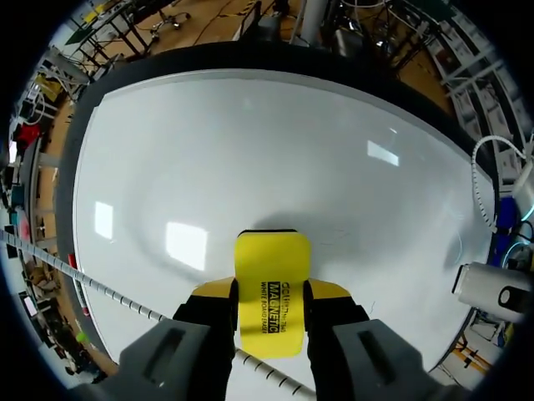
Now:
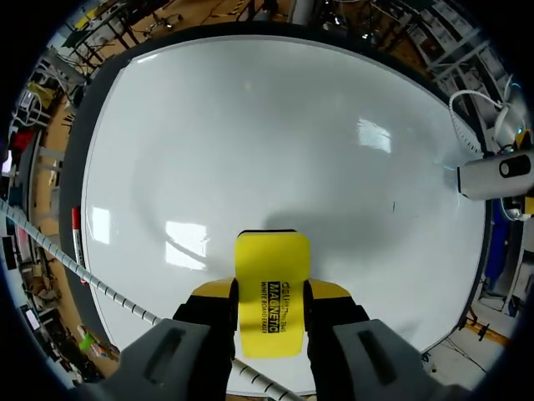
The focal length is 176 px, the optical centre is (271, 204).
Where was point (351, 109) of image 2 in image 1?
[349, 203]
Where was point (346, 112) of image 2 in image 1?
[341, 210]
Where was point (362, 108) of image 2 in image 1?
[365, 199]
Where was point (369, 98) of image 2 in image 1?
[378, 179]
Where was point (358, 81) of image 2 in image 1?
[368, 151]
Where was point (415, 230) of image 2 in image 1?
[392, 323]
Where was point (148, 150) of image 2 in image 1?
[121, 235]
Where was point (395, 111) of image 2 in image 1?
[408, 193]
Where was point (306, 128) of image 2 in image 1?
hidden
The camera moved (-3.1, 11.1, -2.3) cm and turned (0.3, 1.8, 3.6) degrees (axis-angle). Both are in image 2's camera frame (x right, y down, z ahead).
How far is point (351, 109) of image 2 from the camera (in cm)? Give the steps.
Same point in image 1: (349, 203)
Lens distortion: too large to triangulate
Depth ~ 17.4 cm
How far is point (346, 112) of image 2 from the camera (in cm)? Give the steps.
Same point in image 1: (341, 210)
Lens distortion: too large to triangulate
Depth ~ 17.4 cm
